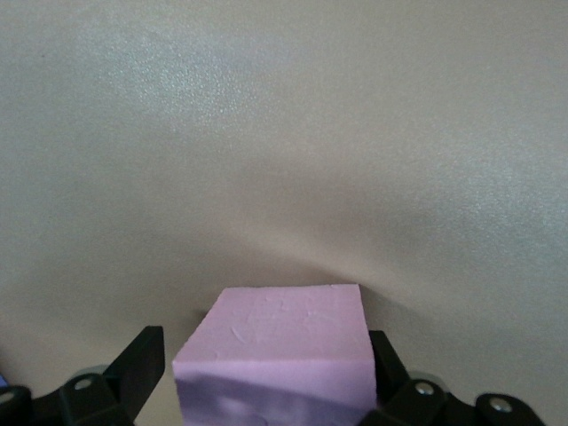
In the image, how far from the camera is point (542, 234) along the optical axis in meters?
0.145

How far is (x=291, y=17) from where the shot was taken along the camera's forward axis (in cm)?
14.0

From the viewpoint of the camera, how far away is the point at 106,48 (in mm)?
150

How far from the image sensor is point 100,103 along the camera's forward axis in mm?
156

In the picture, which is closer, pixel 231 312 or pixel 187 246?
pixel 231 312

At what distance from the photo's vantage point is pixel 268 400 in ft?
0.341

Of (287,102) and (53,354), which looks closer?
(287,102)

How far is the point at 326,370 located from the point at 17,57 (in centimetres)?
18.7

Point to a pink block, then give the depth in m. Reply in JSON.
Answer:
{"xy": [280, 333], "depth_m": 0.118}

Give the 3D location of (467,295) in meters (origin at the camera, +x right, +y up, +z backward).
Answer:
(0.081, -0.036, -0.154)

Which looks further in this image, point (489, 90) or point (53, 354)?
point (53, 354)

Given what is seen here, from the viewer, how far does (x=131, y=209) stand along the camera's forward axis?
0.164 m

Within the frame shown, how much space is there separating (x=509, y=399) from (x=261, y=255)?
0.343 ft

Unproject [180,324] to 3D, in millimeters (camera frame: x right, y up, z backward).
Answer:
(-54, -54, -173)

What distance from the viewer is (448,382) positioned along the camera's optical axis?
16.3cm

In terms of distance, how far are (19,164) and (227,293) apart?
0.120 m

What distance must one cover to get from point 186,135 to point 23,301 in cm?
12.8

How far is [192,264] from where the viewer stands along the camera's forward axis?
0.166 meters
